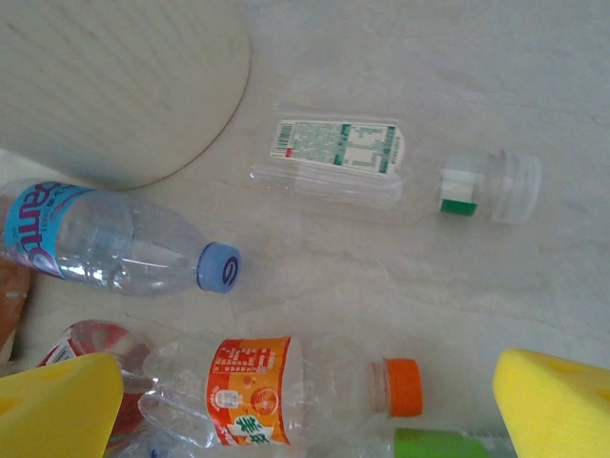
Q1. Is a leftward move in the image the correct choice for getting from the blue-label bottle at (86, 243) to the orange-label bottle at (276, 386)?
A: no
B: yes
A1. A

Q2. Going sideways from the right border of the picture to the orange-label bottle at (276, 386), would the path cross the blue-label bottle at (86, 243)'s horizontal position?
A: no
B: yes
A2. A

